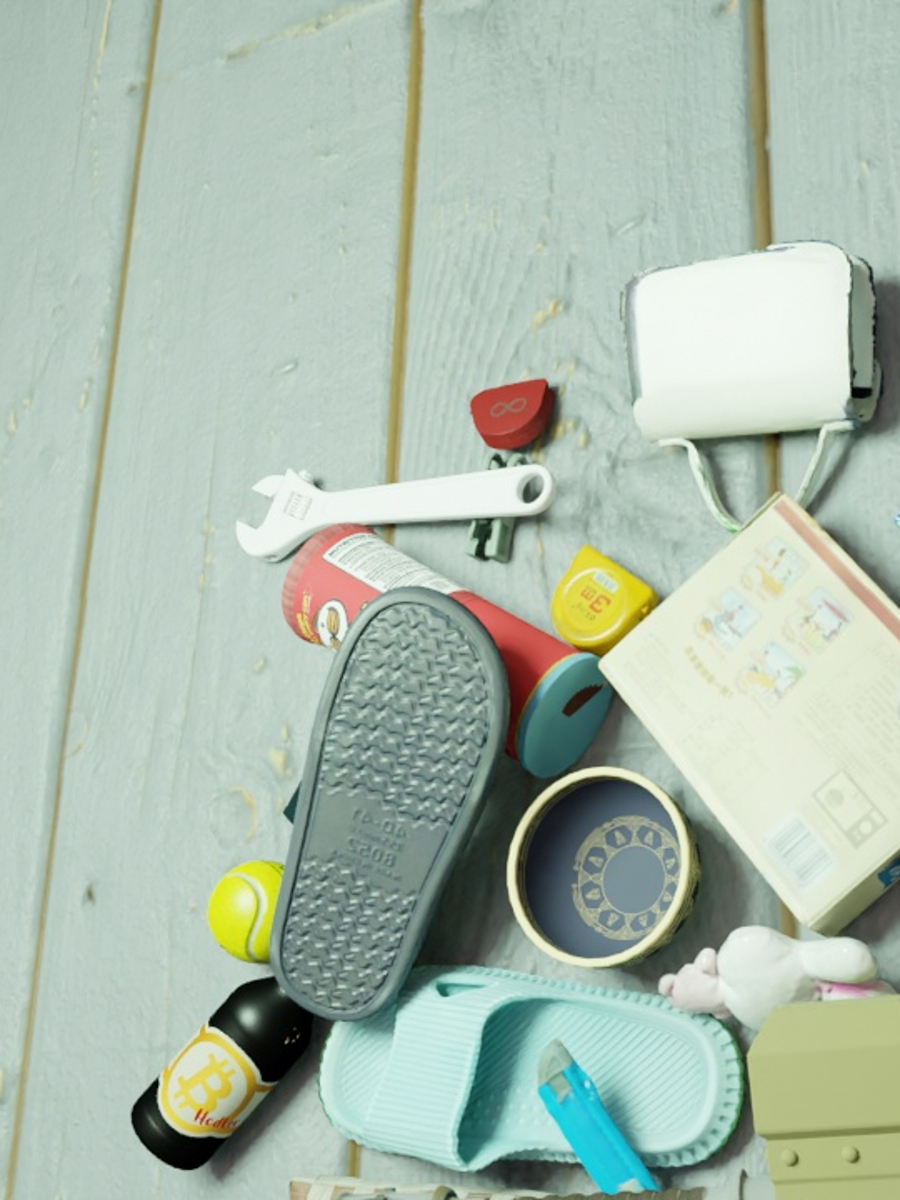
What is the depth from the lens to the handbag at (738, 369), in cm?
95.0
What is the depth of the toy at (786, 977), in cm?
82.4
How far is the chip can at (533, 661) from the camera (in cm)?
97.2
